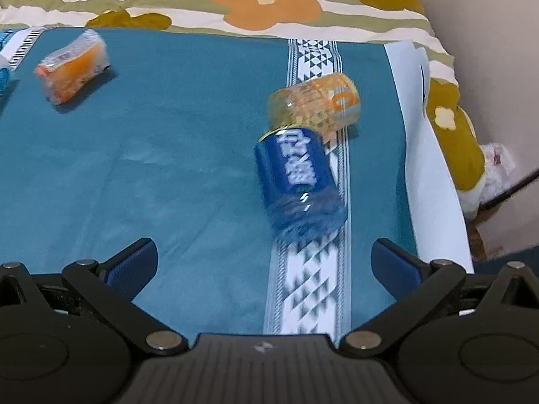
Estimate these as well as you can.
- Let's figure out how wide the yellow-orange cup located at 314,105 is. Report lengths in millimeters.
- Around 56 mm
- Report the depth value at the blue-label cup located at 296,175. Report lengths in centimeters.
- Around 26.0 cm
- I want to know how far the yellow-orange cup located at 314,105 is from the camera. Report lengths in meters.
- Around 0.308 m
